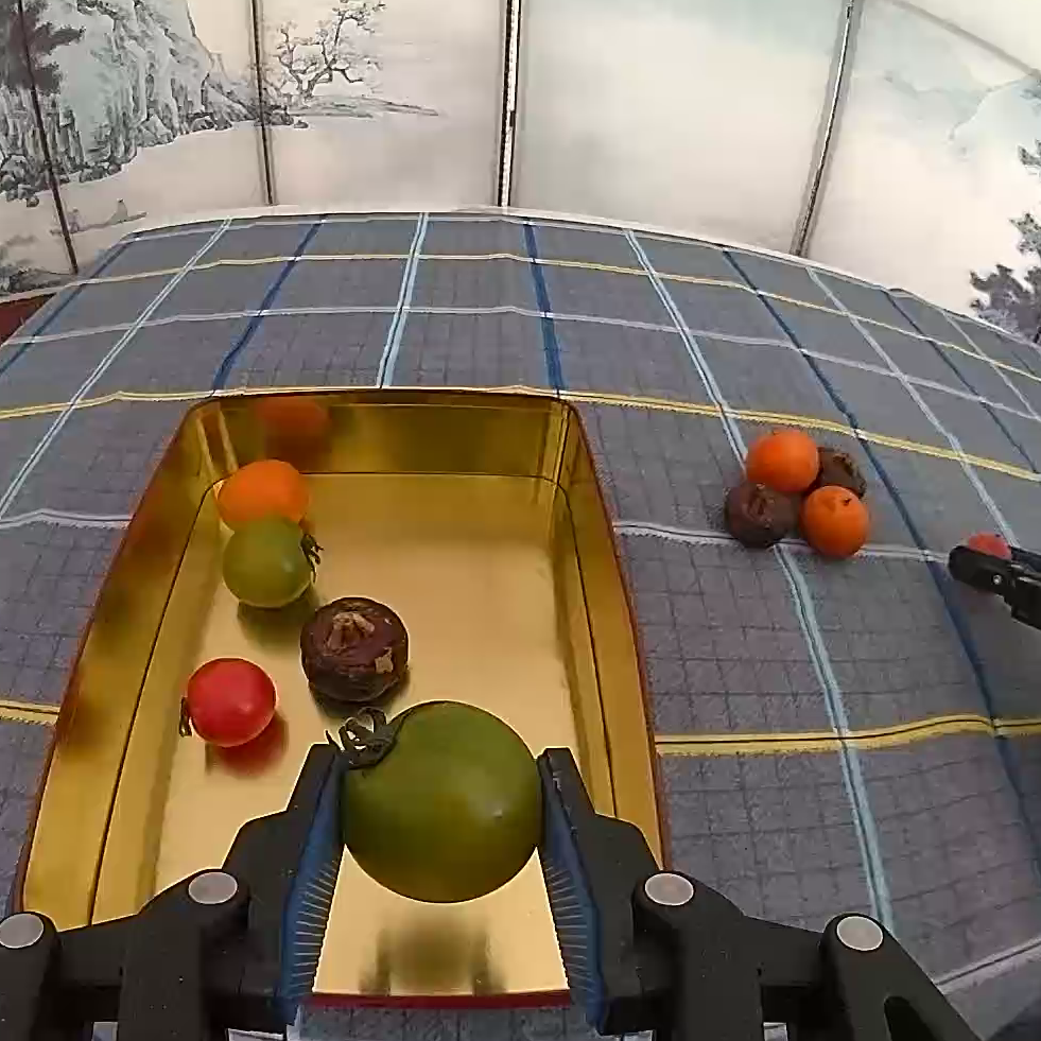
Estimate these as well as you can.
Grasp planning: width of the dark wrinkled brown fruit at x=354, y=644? 3.7 centimetres
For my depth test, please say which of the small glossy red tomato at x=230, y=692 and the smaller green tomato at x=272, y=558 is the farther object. The smaller green tomato
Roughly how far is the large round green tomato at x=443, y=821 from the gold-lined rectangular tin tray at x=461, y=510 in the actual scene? 21.2 centimetres
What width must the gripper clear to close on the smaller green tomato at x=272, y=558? 3.6 centimetres
